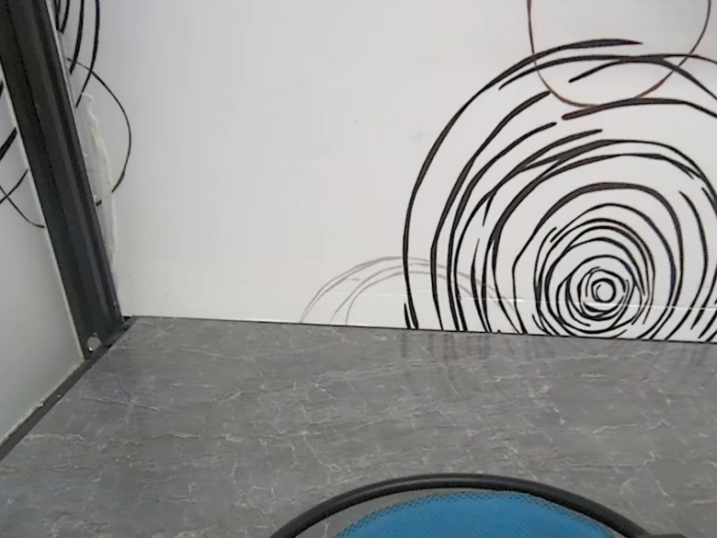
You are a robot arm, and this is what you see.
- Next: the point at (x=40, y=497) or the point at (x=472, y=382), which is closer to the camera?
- the point at (x=40, y=497)
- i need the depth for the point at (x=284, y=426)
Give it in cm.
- 37.8 cm
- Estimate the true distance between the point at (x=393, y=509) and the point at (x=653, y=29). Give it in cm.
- 37.7 cm
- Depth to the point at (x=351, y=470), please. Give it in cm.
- 33.7 cm
